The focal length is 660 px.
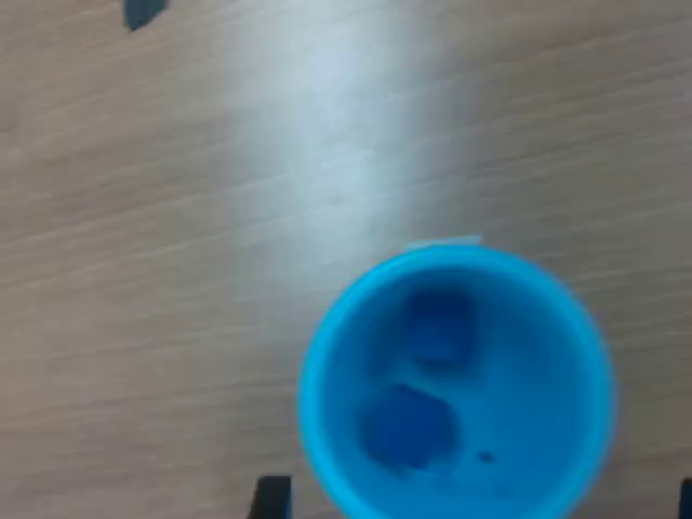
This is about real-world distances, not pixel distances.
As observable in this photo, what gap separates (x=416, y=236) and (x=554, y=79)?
91mm

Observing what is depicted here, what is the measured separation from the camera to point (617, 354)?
278 mm

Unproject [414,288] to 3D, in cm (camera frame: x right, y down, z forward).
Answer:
(2.8, 1.1, 26.1)

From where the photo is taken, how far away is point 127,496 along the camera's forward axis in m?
0.31

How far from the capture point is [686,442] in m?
0.27

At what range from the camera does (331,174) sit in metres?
0.31

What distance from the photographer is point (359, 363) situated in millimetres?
271

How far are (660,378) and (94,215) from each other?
0.27m

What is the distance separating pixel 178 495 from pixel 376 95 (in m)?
0.21

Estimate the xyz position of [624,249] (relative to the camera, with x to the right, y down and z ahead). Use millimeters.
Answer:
(118, -5, 281)

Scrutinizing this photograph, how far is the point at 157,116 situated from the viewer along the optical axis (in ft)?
1.07

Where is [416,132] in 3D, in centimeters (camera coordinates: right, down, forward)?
(3.3, -5.9, 30.2)

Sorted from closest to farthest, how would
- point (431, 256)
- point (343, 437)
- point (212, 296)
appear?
point (431, 256), point (343, 437), point (212, 296)

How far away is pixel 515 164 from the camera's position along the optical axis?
29.2 cm

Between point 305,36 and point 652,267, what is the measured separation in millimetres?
187

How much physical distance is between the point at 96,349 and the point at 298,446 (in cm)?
10.9

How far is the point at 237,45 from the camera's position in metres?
0.32

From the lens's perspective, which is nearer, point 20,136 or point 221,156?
point 221,156

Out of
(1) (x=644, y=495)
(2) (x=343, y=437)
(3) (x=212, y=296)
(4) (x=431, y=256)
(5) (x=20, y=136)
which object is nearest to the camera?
(4) (x=431, y=256)

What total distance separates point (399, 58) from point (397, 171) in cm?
5.2

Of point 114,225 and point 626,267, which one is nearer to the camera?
point 626,267

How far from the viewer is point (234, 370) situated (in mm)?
307

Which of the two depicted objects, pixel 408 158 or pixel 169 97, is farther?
pixel 169 97
